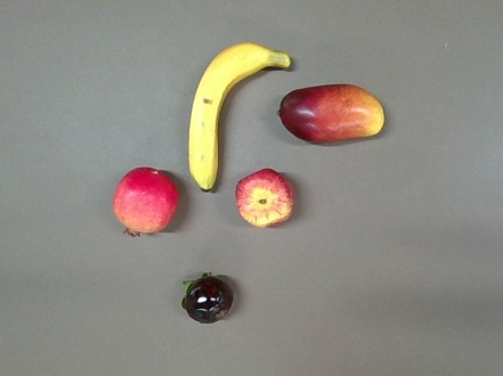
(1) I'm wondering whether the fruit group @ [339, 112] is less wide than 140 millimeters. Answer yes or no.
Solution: yes
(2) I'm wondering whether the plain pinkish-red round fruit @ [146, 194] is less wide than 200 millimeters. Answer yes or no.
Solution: yes
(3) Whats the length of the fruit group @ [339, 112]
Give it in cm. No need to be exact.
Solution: approximately 12 centimeters
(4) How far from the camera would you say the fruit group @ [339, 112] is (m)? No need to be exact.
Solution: approximately 0.50 meters
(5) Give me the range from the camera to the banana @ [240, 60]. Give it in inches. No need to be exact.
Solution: approximately 20 inches
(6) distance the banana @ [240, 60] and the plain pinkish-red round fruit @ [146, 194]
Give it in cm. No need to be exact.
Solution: approximately 19 centimeters
